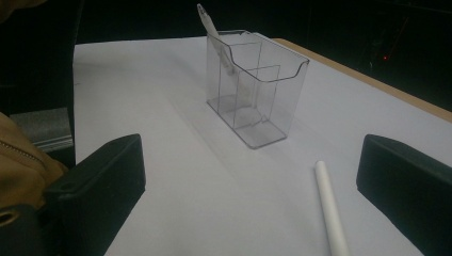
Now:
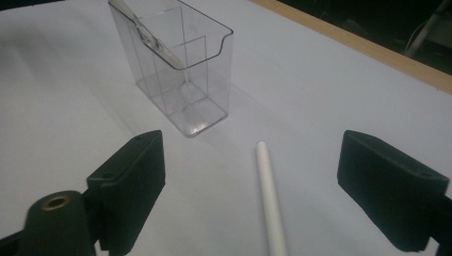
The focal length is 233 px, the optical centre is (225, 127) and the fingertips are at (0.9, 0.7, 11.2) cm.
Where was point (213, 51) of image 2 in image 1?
[289, 75]
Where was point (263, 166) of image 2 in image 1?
[324, 181]
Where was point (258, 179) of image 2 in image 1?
[318, 192]
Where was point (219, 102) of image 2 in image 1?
[279, 126]
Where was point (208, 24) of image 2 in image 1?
[286, 55]
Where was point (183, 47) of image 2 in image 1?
[256, 71]
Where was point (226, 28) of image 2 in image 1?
[304, 58]
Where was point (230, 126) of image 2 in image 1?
[289, 146]
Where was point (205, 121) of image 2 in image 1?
[267, 138]
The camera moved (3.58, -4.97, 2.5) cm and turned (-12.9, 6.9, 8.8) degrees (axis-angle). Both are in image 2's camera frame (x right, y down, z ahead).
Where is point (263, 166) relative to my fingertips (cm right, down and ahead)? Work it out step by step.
Same point in image 1: (324, 181)
Lens distortion: small
Corrected for the turn = (324, 181) rotated by (12.9, -6.9, -8.8) degrees = (294, 114)
Parallax in y = 114 - 166 = -52 px
Pixels from centre = 114 - 127 = -13 px
Depth = (focal length * move down - pixels from centre * move ahead) / parallax = (233 * (-4.97) - (-13) * 2.5) / (-52) = (-1158.01 - (-32.5)) / (-52) = -1125.51 / (-52) = 21.6 cm
Right of the camera = (x - centre x) * depth / focal length = (263 - 225) * 21.6 / 233 = 3.5 cm
Down from the camera = (y - centre y) * depth / focal length = (166 - 127) * 21.6 / 233 = 3.6 cm
Offset = (right, down, depth) - fingertips = (3.5, 3.6, 21.6) - (0.9, 0.7, 11.2) = (2.6, 2.9, 10.4) cm
If I closed now, would that point be between the fingertips? no
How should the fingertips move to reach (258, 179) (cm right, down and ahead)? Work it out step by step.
Same point in image 1: (318, 192)
Lens distortion: small
Corrected for the turn = (318, 192) rotated by (12.9, -6.9, -8.8) degrees = (289, 125)
Parallax in y = 125 - 179 = -54 px
Pixels from centre = 125 - 127 = -2 px
Depth = (focal length * move down - pixels from centre * move ahead) / parallax = (233 * (-4.97) - (-2) * 2.5) / (-54) = (-1158.01 - (-5)) / (-54) = -1153.01 / (-54) = 21.4 cm
Right of the camera = (x - centre x) * depth / focal length = (258 - 225) * 21.4 / 233 = 3.0 cm
Down from the camera = (y - centre y) * depth / focal length = (179 - 127) * 21.4 / 233 = 4.8 cm
Offset = (right, down, depth) - fingertips = (3.0, 4.8, 21.4) - (0.9, 0.7, 11.2) = (2.1, 4.1, 10.2) cm
If I closed now, would that point be between the fingertips? no
